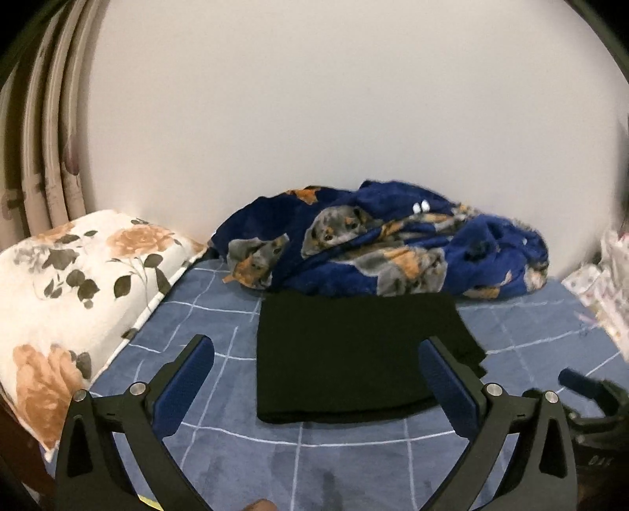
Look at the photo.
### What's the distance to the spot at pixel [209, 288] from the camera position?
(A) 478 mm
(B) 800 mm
(A)

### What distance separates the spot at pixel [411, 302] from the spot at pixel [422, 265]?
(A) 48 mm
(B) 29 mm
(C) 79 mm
(C)

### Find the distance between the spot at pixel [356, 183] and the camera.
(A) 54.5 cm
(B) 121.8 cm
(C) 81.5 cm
(A)

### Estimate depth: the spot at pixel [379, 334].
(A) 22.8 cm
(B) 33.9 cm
(B)

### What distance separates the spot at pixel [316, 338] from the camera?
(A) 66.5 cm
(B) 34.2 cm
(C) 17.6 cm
(B)

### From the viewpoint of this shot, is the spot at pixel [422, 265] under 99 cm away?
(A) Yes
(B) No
(A)

